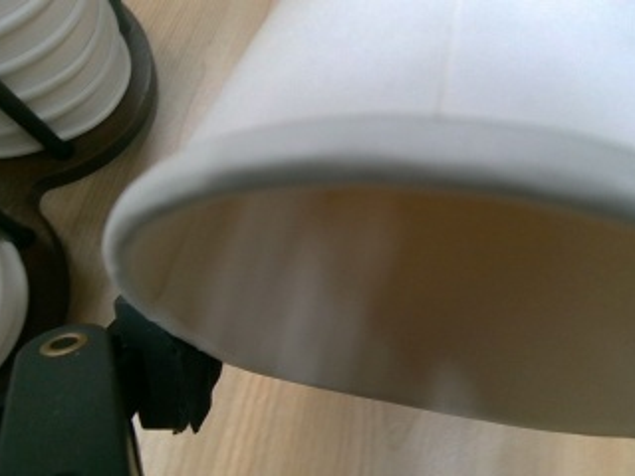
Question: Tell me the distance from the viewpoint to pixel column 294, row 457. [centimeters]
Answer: ~16.7 centimeters.

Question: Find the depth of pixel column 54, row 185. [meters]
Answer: ~0.185 meters.

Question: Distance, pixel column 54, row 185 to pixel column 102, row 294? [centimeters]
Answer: ~5.0 centimeters.

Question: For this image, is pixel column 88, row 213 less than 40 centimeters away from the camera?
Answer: Yes.

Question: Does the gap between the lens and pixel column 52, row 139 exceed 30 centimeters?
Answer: No.

